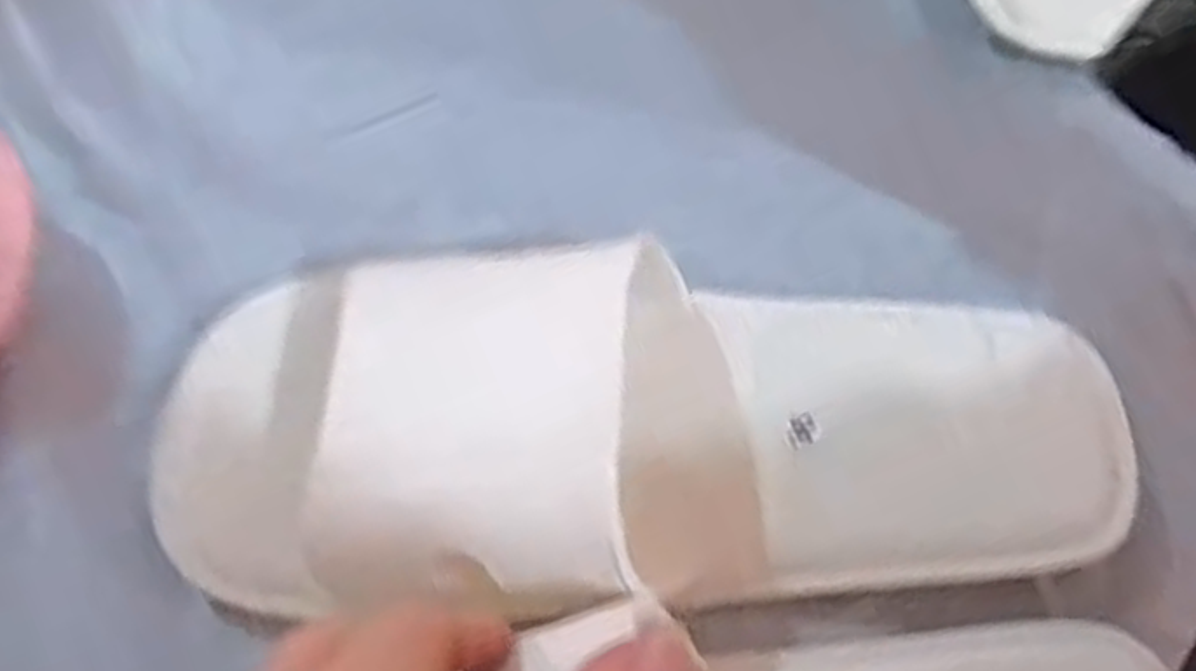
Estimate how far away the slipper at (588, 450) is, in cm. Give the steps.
Edges: (149, 462), (1117, 389)
Actual size across the view ≈ 27.9 cm
Apparent size = √((1117 − 149)² + (462 − 389)²) = 971 px
Focal length ≈ 1190 px
Distance = focal length × actual size ÷ apparent size = 1190 × 27.9 ÷ 971 = 34.2 cm
